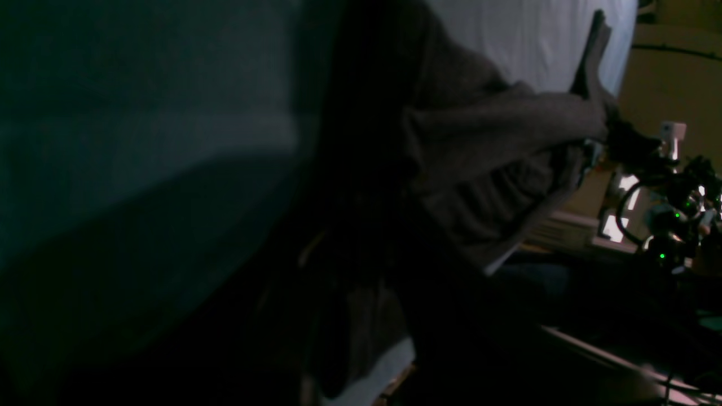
What's the depth to the point at column 144, row 267? About 7.9 centimeters from the camera.
Give me the depth of the point at column 287, row 192. Approximately 10.7 centimeters.
Let me know whether the point at column 146, row 205 is farther from the camera than 5 centimeters. Reply YES or NO. YES
Using depth, how far is the point at column 40, row 357 from the point at column 102, row 190? I get 4.0 centimeters.
Distance from the point at column 287, row 192 to the point at column 146, row 205? I'd say 4.2 centimeters.
How much is the distance from the point at column 73, row 195 to the point at column 144, row 267? They're about 2.4 centimeters apart.
does the point at column 149, row 243 sit further than 5.2 centimeters away from the lens
Reply YES or NO. YES
How far away does the point at column 102, row 190 sit from the point where this was shot? The camera is 6.8 centimeters from the point at column 102, row 190.
